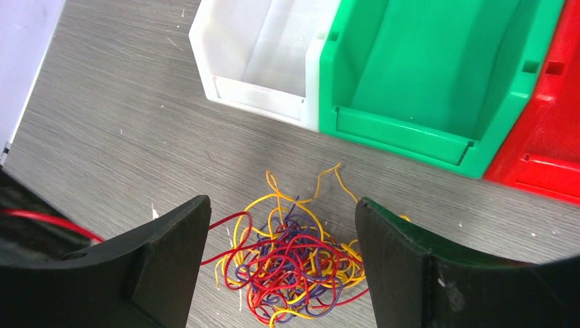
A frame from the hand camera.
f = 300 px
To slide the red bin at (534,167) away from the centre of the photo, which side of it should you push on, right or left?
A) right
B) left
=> B) left
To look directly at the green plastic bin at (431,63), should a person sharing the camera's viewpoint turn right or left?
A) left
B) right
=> B) right
